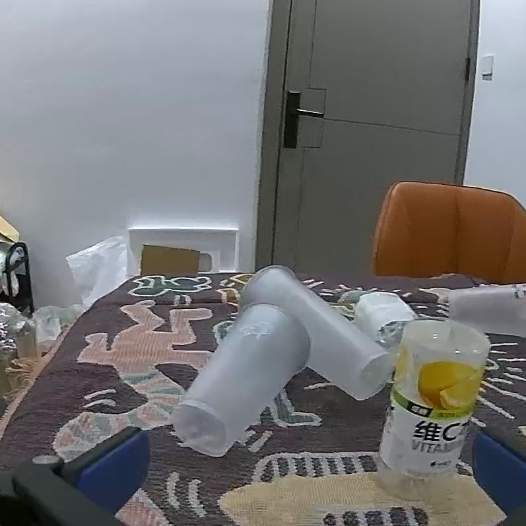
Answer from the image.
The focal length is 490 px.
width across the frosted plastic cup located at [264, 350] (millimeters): 68
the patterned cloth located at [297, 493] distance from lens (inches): 13.7
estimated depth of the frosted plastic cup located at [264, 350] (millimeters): 433
